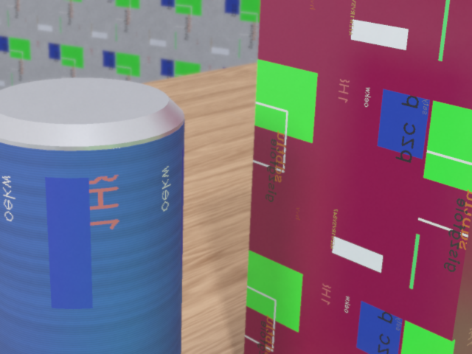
Depth check: which is nearer the camera, the spot at pixel <147, 307> or the spot at pixel <304, 59>? -> the spot at pixel <147, 307>
Camera-to-spot at pixel <422, 311> range? (Unit: cm) Round it. Spell it out. -> twenty-four centimetres
In terms of distance to the camera, which is greater: the spot at pixel <126, 69> or the spot at pixel <70, 99>? -> the spot at pixel <126, 69>
How far is the spot at pixel <147, 132> from where the picture was taken? (Unit: cm) Round it. Spell it out. -> nineteen centimetres
Is it more than 9.1 centimetres from the camera to the spot at pixel <1, 299>? Return a boolean. -> true
